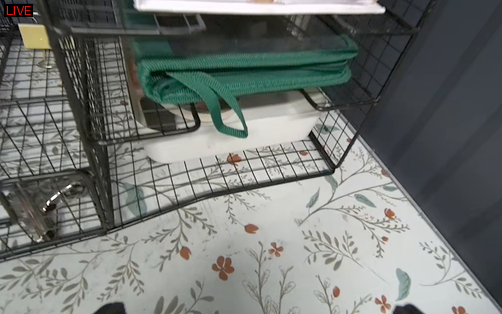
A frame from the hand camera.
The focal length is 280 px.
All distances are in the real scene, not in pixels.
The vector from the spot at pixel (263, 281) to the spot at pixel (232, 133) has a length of 4 inches.
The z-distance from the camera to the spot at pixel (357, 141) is 14 inches.
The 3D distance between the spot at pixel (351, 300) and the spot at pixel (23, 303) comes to 9 inches.
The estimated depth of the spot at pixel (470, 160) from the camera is 11 inches.
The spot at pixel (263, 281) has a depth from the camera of 9 inches.
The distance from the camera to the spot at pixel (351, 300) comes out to 9 inches.
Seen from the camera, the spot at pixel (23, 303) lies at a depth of 7 inches.
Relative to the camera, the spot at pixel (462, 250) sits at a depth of 12 inches.
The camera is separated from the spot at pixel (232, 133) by 8 inches.
